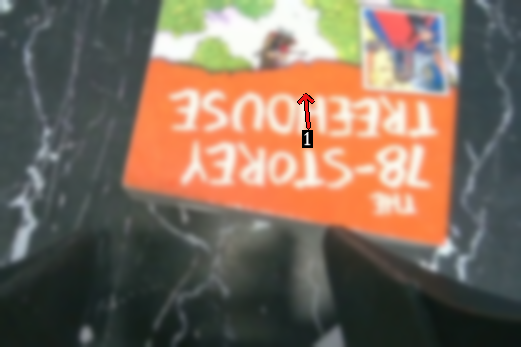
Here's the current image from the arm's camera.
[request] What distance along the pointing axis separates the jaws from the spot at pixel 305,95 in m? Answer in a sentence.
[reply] Projected onto the approach axis, the distance from the fingertips to the spot at pixel 305,95 comes to 0.048 metres.
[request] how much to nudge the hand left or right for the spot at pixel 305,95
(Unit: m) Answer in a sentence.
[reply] The left/right gap between the gripper fingers and the spot at pixel 305,95 measures 0.044 metres to the right.
